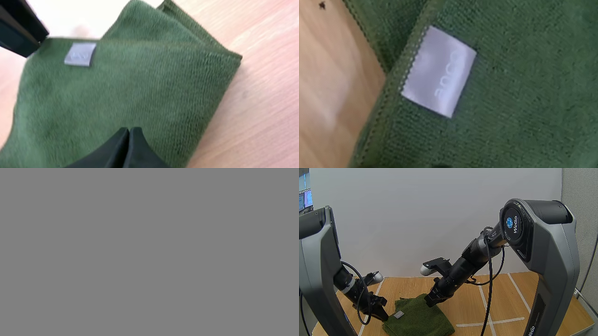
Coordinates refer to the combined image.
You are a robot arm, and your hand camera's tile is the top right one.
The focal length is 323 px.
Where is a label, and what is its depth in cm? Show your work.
Pixel: (437, 72)
Edges: (424, 107), (454, 37)
Apparent span = sqrt((454 - 424)^2 + (107 - 37)^2) = 76 px
Physical span ≈ 3.2 cm
Depth = focal length * physical span / apparent span = 323 * 3.2 / 76 = 13.6 cm
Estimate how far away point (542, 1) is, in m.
0.164
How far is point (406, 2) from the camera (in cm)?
14.8
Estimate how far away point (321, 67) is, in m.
0.145
